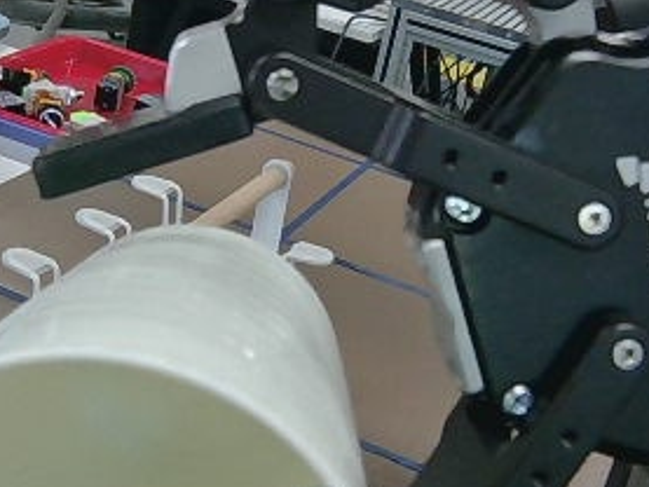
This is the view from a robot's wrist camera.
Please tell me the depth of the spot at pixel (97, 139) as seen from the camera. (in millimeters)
183 millimeters

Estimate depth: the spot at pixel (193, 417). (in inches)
8.5 inches

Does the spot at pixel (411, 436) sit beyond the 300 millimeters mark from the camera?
yes

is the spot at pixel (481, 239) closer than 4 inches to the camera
no

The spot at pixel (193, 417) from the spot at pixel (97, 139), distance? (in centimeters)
6.3 centimeters

